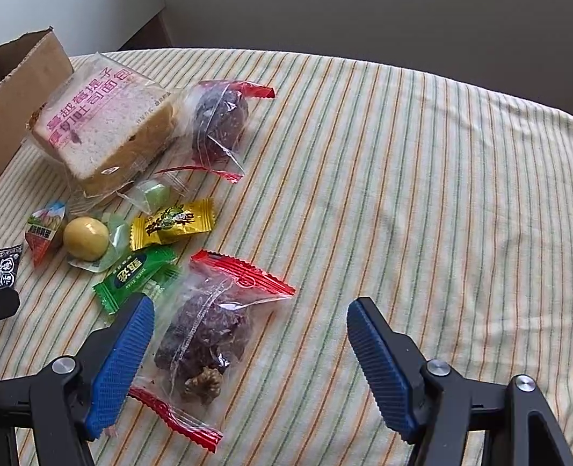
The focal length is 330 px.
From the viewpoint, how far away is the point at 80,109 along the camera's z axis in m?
0.178

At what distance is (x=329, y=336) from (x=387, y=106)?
0.512ft

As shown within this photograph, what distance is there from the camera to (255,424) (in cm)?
12.6

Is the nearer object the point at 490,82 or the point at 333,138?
the point at 333,138

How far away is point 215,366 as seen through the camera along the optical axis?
11.8cm

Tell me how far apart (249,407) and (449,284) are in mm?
110

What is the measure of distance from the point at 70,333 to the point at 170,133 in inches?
5.38

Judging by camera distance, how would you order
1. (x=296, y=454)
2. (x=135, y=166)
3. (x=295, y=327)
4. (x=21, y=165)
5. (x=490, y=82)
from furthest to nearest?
(x=490, y=82)
(x=21, y=165)
(x=135, y=166)
(x=295, y=327)
(x=296, y=454)

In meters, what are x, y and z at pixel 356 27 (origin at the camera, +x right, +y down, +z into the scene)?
(0.155, -0.412, 0.569)

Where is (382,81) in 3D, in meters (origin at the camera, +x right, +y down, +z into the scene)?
(0.074, -0.111, 0.222)

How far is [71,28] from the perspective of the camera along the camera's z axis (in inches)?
15.69

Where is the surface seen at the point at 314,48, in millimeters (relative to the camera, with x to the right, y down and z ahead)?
(71, -400, 642)

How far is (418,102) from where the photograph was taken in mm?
210

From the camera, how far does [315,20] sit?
0.580 m

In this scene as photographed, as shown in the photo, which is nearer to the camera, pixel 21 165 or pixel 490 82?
pixel 21 165

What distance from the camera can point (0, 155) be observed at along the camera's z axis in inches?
7.91

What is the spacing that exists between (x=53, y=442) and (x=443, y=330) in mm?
155

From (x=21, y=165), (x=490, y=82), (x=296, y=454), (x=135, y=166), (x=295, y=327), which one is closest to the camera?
(x=296, y=454)

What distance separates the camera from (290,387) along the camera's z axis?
0.441ft

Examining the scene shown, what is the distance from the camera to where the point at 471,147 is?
190mm

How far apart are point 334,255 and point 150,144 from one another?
0.127 meters
